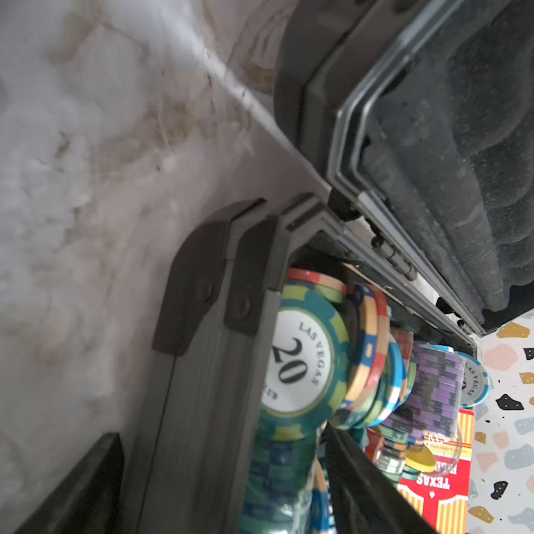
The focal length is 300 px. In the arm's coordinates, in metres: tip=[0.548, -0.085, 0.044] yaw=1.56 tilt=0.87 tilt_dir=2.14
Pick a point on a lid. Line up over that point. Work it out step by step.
Lid: at (495, 171)
Going straight down, the gripper lands at: (227, 447)
Offset right in the picture ≈ 0.086 m
Offset up in the picture ≈ 0.087 m
Picture right, in the arm's axes = (cos(yaw), sin(yaw)) = (cos(1.56), sin(1.56)) = (0.011, 1.000)
Picture up, in the arm's axes = (-sin(yaw), cos(yaw)) = (-1.000, 0.011)
Move = offset right × picture right + offset up × picture up = 0.086 × (0.011, 1.000) + 0.087 × (-1.000, 0.011) = (-0.086, 0.087) m
New position = tip + move = (0.548, -0.085) + (-0.086, 0.087) = (0.462, 0.002) m
Length of the move = √((-0.086)² + 0.087²) = 0.122 m
Already lined up (within 0.02 m)? 0.122 ≥ 0.02, so no
